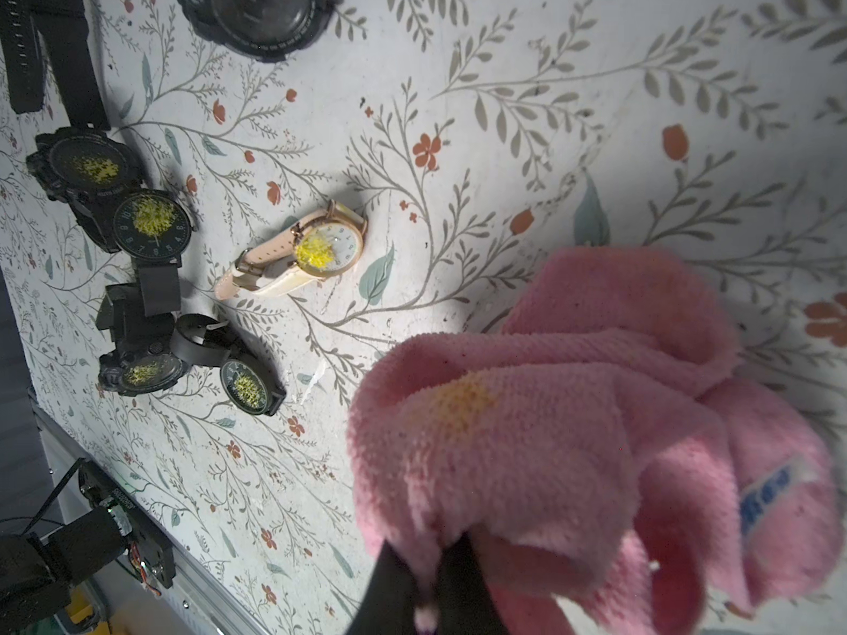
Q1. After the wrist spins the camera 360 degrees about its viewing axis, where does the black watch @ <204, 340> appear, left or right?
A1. left

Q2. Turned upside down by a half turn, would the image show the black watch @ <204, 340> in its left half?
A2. no

